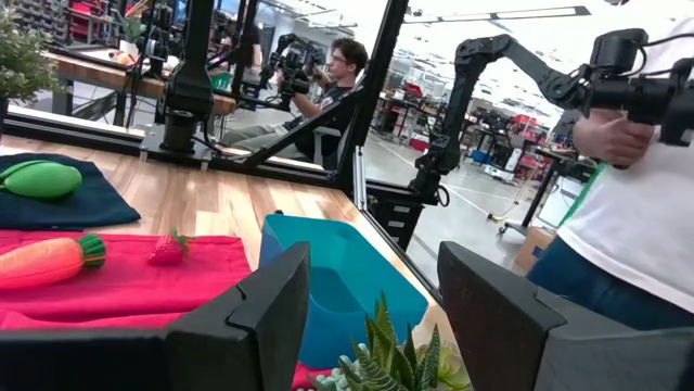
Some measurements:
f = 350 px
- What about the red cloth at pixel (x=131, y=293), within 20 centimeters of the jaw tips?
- no
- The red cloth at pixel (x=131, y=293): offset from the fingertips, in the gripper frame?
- 21.4 centimeters left; 14.0 centimeters down; 17.9 centimeters forward
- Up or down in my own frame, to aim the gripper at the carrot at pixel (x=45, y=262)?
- down
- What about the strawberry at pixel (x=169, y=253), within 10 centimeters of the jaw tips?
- no
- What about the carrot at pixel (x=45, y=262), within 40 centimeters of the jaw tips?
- yes
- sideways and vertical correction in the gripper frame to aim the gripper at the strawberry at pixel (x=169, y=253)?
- 21.0 centimeters left; 13.4 centimeters down
